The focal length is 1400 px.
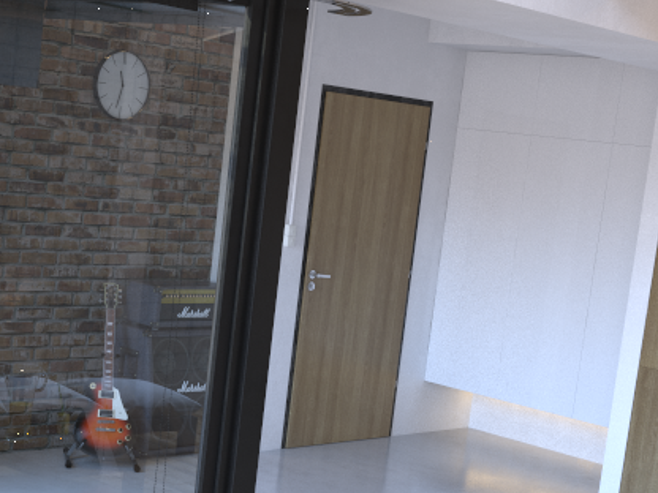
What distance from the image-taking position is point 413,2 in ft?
14.0

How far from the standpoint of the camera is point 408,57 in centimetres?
855

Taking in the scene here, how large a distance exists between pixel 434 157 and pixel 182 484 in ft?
16.4

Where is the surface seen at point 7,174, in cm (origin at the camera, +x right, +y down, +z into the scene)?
(-86, -19, 377)

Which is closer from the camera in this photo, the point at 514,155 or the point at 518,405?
the point at 514,155

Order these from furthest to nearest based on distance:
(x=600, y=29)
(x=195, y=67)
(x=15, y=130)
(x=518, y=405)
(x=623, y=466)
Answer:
(x=518, y=405) > (x=623, y=466) > (x=600, y=29) > (x=195, y=67) > (x=15, y=130)

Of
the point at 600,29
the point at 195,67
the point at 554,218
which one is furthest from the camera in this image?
the point at 554,218

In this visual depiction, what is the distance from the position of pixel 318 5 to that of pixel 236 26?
12.9ft

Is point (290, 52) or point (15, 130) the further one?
point (290, 52)

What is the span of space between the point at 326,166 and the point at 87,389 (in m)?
4.31

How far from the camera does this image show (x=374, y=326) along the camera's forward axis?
865 centimetres

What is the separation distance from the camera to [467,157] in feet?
29.3

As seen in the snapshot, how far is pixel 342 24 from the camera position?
8.09 meters

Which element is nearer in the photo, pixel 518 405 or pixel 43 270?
pixel 43 270

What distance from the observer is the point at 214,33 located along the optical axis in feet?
13.2

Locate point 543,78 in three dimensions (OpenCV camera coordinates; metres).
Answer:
(1.29, -1.00, 8.56)

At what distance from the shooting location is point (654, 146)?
24.4 ft

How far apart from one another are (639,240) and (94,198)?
424cm

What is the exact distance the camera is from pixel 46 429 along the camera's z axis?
391 centimetres

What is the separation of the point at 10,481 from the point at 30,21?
126cm

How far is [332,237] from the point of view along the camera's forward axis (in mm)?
8258

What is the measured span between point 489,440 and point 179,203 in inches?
218

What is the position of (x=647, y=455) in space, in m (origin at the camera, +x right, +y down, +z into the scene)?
(1.69, 1.11, 7.39)
